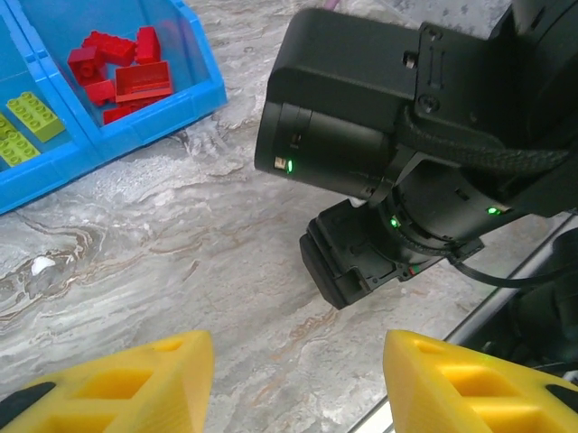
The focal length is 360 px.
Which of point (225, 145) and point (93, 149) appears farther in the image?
point (225, 145)

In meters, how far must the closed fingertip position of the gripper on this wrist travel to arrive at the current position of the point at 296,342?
0.24

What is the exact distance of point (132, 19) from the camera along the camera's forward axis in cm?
49.2

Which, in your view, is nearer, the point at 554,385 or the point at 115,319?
the point at 554,385

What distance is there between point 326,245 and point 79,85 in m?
0.40

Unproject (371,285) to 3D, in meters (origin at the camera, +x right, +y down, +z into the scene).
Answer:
(0.050, 0.043, 0.224)

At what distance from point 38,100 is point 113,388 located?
1.540 ft

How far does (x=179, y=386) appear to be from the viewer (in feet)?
0.23

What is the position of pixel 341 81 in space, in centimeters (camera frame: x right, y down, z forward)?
(1.6, -4.6, 11.9)

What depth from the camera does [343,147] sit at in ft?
0.45

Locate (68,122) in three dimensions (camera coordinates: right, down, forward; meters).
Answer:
(-0.214, -0.090, 0.333)

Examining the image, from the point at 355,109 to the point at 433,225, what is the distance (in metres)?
0.08

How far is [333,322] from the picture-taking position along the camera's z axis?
1.067ft

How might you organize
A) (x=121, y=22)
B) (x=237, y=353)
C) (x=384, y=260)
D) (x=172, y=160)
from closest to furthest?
(x=384, y=260), (x=237, y=353), (x=172, y=160), (x=121, y=22)

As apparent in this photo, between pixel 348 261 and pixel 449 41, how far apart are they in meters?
0.14

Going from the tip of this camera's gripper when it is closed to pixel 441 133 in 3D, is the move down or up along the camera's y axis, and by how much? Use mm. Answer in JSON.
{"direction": "up", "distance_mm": 63}

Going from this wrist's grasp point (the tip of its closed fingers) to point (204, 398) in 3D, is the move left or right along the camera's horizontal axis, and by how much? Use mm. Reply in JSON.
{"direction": "left", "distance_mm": 23}

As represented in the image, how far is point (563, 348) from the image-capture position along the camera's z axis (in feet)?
0.90

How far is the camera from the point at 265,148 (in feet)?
0.47

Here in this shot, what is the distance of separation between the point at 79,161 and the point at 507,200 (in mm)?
376

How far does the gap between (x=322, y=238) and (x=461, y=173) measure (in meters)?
0.12

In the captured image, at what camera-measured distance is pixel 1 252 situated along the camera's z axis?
0.35 m

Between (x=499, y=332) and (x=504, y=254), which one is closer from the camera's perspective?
(x=499, y=332)

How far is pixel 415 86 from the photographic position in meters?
0.12

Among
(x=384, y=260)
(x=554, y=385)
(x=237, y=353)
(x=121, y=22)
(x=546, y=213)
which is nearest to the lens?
(x=554, y=385)

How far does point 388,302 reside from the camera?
335 millimetres

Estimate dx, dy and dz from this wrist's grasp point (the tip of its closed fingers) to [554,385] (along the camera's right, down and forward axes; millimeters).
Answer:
(45, -5, -31)
